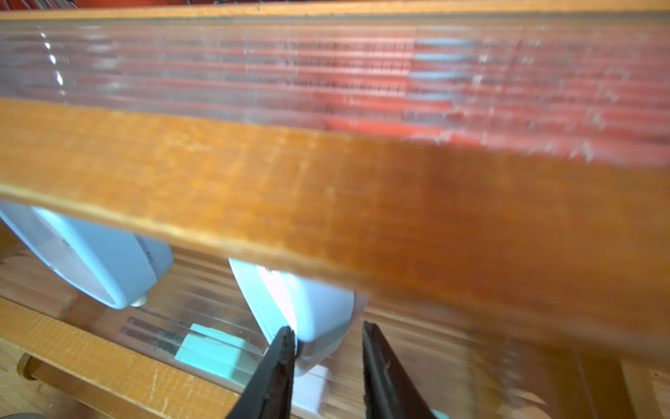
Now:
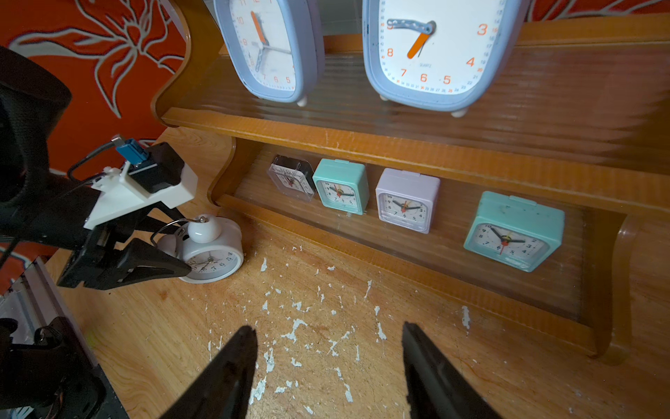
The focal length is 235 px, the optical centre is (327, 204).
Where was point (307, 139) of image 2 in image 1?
[124, 385]
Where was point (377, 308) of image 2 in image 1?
out of view
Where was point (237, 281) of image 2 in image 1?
out of view
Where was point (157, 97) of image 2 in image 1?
out of view
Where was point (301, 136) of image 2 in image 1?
[117, 375]
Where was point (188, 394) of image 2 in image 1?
on the gripper
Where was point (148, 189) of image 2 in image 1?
moved
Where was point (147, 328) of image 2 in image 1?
out of view
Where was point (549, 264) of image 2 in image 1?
out of view
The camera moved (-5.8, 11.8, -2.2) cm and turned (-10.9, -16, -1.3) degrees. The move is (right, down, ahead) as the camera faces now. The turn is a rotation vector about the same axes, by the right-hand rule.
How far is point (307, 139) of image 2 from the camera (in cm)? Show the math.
Match in image 1: (124, 385)
Lens distortion: small, but non-square pixels can throw off triangulation
Estimated depth: about 20.2 cm
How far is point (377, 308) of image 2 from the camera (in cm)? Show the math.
Match in image 1: out of view, so can't triangulate
Estimated depth: about 27.3 cm
